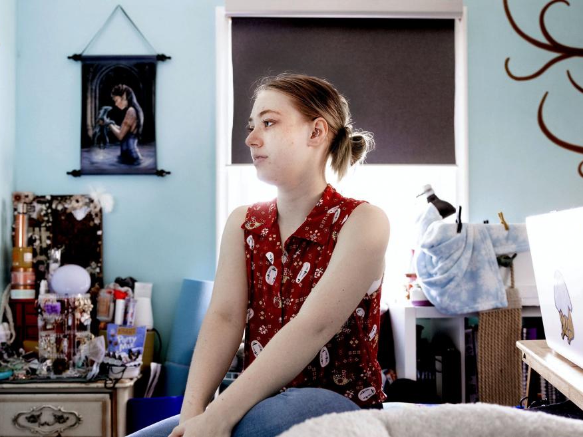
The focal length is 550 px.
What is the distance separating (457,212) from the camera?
271 cm

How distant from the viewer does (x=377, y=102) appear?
2776 mm

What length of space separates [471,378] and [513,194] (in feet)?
3.18

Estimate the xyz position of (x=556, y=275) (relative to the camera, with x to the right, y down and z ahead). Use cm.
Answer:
(67, 14, 140)

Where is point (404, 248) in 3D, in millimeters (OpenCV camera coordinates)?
(566, 149, 2776)

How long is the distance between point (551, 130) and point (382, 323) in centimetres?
131

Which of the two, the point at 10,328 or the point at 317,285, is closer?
the point at 317,285

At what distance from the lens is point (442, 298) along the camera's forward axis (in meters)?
2.29

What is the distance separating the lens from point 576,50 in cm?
283

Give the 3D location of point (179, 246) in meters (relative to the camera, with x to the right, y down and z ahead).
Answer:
(-0.56, 0.14, 2.75)

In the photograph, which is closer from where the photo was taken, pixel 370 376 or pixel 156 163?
pixel 370 376

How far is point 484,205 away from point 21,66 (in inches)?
94.9

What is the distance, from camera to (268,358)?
1.00 meters

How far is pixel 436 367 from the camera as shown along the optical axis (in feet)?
7.99

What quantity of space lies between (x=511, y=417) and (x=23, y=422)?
2.21 m

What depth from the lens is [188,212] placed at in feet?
9.05

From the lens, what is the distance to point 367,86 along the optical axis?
109 inches

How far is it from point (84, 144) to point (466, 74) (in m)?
1.94

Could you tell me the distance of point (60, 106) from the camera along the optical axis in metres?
2.75

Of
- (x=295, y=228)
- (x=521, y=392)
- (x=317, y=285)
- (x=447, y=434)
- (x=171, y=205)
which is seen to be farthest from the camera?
(x=171, y=205)

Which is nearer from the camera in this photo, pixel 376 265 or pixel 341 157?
pixel 376 265

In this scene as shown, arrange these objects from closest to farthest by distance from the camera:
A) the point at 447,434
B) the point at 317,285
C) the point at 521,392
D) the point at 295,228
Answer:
the point at 447,434, the point at 317,285, the point at 295,228, the point at 521,392

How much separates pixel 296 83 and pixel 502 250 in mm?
1468
